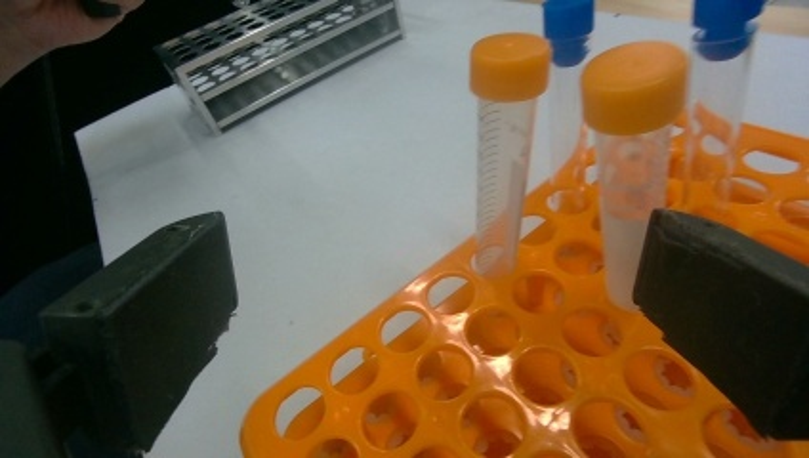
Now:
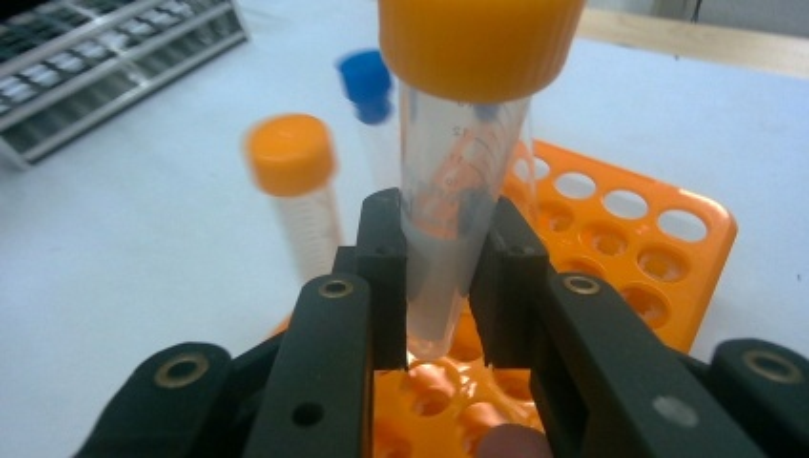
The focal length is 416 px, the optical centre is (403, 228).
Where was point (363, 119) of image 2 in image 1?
[557, 61]
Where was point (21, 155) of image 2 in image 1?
[216, 123]
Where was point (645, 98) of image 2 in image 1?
out of view
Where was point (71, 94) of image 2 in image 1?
[257, 76]
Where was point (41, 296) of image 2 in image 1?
hidden
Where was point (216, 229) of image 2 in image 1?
[366, 193]
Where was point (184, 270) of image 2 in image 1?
[336, 223]
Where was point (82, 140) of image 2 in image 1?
[259, 115]
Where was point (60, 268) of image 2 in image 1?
[237, 211]
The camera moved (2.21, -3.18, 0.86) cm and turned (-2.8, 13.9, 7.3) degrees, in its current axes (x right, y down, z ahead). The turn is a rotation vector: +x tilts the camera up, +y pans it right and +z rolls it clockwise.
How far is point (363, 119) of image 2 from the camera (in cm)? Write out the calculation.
Match in image 1: (557, 61)
Lens distortion: small
Corrected for the turn = (557, 61) rotated by (2.8, -13.9, -7.3) degrees = (429, 35)
Parallax in y = 35 - 119 = -84 px
Pixels from centre = 35 - 228 = -193 px
Depth = (focal length * move down - pixels from centre * move ahead) / parallax = (416 * (-3.18) - (-193) * 0.86) / (-84) = (-1322.88 - (-165.98)) / (-84) = -1156.9 / (-84) = 13.8 cm
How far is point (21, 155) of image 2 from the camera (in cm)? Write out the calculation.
Match in image 1: (216, 123)
Lens distortion: small
Corrected for the turn = (216, 123) rotated by (2.8, -13.9, -7.3) degrees = (57, 118)
Parallax in y = 118 - 155 = -37 px
Pixels from centre = 118 - 228 = -110 px
Depth = (focal length * move down - pixels from centre * move ahead) / parallax = (416 * (-3.18) - (-110) * 0.86) / (-37) = (-1322.88 - (-94.6)) / (-37) = -1228.28 / (-37) = 33.2 cm
